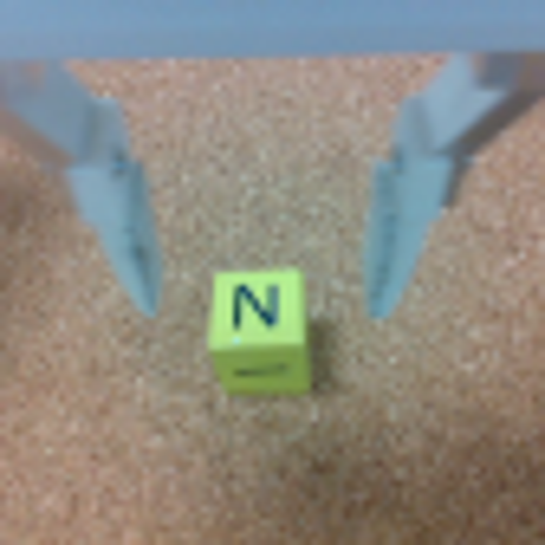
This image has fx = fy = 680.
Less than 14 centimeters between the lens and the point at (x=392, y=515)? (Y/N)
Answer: N
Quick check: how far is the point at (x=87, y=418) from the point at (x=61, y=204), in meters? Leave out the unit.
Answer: 0.121
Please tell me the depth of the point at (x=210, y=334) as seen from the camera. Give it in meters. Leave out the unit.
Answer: 0.247
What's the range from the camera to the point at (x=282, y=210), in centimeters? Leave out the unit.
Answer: 32.6
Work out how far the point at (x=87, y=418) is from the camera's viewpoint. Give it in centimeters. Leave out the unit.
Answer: 26.9
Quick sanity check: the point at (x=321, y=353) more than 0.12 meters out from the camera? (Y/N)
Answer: Y
